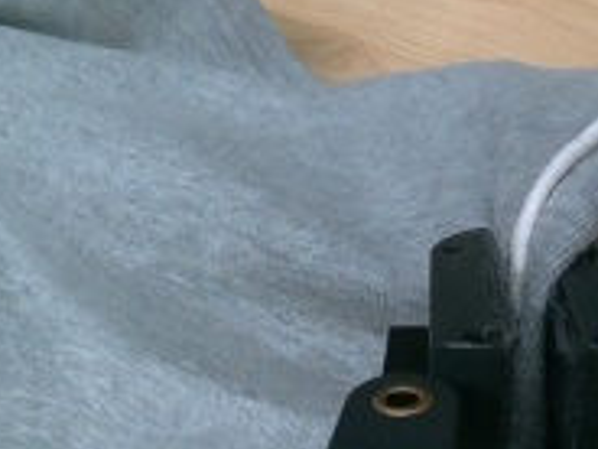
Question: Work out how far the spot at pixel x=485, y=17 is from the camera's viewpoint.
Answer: Around 27.1cm.

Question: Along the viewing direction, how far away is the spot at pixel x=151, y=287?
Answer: Around 17.2cm.

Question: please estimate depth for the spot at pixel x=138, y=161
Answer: Around 18.0cm.

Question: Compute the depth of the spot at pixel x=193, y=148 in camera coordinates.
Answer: Around 17.8cm.

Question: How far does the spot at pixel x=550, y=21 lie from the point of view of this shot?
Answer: Around 26.0cm.

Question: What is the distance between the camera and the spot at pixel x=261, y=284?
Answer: Around 15.2cm.

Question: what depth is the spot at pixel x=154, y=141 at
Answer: Around 18.2cm.

